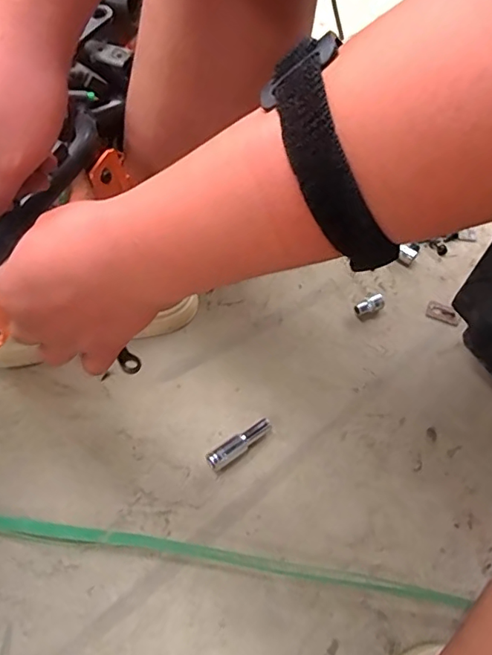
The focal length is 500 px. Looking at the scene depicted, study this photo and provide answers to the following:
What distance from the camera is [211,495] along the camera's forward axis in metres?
0.52

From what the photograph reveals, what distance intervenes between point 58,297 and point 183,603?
331 millimetres

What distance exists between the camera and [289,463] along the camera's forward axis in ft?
1.78

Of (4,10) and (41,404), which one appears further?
(41,404)

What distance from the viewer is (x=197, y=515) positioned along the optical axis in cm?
50.7

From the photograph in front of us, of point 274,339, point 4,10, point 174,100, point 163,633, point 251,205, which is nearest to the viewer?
point 251,205

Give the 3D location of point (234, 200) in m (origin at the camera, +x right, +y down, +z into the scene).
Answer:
(-0.005, -0.051, 0.199)

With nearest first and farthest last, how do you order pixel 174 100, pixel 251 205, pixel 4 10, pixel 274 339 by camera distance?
1. pixel 251 205
2. pixel 4 10
3. pixel 174 100
4. pixel 274 339

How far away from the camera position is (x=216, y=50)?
363 mm

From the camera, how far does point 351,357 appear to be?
0.63m

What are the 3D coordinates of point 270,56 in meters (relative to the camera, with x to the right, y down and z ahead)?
(0.019, -0.204, 0.375)

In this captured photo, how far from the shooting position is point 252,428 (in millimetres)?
550

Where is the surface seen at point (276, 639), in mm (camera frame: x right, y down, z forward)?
(28, 281, 449)

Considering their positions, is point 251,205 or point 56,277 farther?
point 56,277

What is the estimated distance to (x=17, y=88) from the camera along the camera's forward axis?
0.886 feet

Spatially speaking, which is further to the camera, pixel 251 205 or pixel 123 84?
pixel 123 84

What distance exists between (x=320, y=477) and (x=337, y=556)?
0.260 feet

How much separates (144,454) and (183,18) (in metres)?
0.41

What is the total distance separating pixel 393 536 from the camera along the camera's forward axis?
500mm

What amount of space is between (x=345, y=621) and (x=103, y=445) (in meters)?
0.30

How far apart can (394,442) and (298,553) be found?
0.16 meters

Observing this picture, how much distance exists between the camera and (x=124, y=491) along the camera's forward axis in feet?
1.70

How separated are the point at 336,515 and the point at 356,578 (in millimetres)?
62
